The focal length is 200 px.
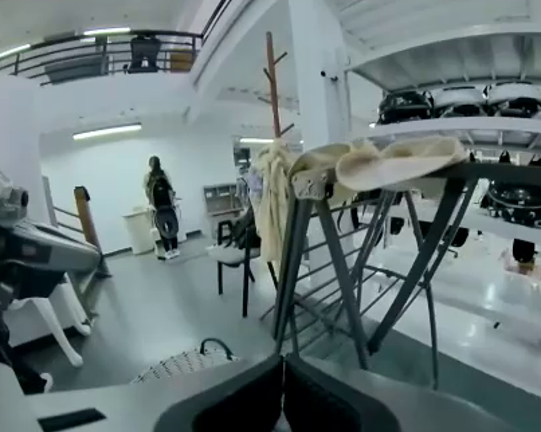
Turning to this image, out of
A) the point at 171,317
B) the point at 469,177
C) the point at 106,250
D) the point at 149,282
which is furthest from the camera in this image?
the point at 106,250

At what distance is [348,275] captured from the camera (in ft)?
1.152

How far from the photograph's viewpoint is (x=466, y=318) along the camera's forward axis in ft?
2.942

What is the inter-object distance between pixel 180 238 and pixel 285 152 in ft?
11.633

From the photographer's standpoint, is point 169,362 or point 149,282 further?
point 149,282

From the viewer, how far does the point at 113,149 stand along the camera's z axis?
3311mm

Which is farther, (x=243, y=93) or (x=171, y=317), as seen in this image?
(x=243, y=93)

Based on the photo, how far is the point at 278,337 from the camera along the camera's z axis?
2.095 ft

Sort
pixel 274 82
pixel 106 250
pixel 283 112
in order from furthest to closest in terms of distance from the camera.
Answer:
pixel 283 112 > pixel 106 250 > pixel 274 82

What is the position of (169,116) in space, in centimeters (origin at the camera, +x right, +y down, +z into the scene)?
(-201.6, -205.9, 383.8)

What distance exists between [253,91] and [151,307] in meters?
3.718

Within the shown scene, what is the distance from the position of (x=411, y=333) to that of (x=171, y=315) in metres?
1.753

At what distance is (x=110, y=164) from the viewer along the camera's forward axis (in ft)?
10.807

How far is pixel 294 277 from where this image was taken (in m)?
0.493

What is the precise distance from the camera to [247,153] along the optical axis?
504.8cm

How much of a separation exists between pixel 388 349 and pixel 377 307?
42.1 centimetres

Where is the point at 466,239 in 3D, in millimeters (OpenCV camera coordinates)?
(1355, 101, 1045)

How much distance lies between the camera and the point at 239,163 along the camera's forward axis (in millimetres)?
4928

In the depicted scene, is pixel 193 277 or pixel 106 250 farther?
pixel 106 250

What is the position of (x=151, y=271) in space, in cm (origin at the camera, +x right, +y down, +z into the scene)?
(-162.1, 69.2, 246.8)

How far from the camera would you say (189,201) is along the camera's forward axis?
4185 millimetres

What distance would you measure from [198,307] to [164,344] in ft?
1.435

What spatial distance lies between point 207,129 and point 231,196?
1559 millimetres
